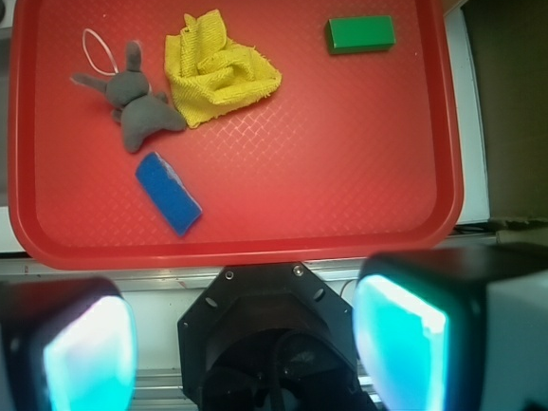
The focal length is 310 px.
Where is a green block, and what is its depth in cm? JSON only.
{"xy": [350, 35], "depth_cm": 28.7}
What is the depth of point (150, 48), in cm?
29.2
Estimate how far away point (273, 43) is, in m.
0.296
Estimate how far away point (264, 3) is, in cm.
29.7
